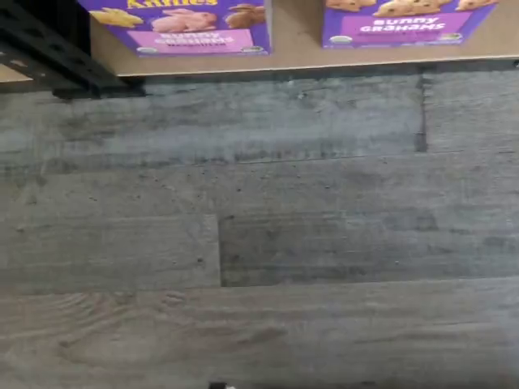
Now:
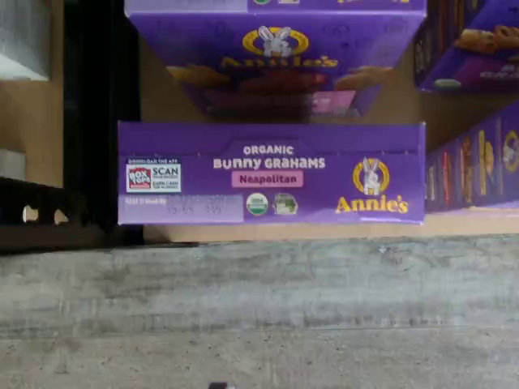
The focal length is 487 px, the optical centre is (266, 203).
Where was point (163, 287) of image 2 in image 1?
[116, 131]
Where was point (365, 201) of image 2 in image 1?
out of view
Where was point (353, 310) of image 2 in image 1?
[276, 147]
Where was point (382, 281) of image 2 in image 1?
[300, 122]
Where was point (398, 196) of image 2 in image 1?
out of view
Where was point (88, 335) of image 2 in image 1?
[54, 172]
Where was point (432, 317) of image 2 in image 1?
[340, 150]
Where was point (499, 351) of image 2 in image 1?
[394, 176]
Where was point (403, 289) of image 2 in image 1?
[317, 128]
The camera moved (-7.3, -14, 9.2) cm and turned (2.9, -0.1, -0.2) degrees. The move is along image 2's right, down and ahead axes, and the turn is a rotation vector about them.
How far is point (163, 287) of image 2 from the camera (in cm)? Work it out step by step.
Same point in image 1: (116, 131)
Lens distortion: small
Without the rotation = (116, 131) rotated by (-2.9, 0.1, 0.2) degrees = (118, 156)
Disparity in y = 156 − 287 = -131 px
Pixels from centre = 156 − 203 = -47 px
Depth = (focal length × move down − pixels from centre × move ahead) / disparity = (487 × (-14) − (-47) × 9.2) / (-131) = (-6818 − (-432.4)) / (-131) = -6385.6 / (-131) = 48.7 cm
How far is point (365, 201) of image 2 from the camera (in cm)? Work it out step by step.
Same point in image 1: out of view, so can't triangulate
Depth ≈ 21.2 cm
